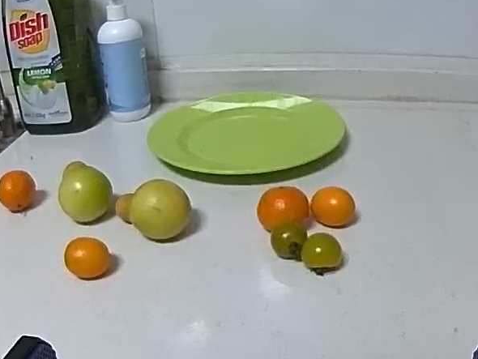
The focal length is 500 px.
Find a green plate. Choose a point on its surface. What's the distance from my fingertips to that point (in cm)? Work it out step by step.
Where the fingertips would meet: at (268, 327), depth ≈ 12.9 cm
Green plate: at (247, 133), depth ≈ 58.6 cm
Forward = object depth - fingertip depth = 58.6 - 12.9 = 45.7 cm
Right of the fingertips ≈ -2.1 cm
Down from the fingertips ≈ -10.3 cm
Distance = sqrt(forward^2 + right^2 + down^2) = sqrt(45.7^2 + (-2.1)^2 + (-10.3)^2) = 46.9 cm
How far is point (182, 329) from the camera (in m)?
0.323
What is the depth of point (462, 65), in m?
0.653
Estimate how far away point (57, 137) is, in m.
0.626
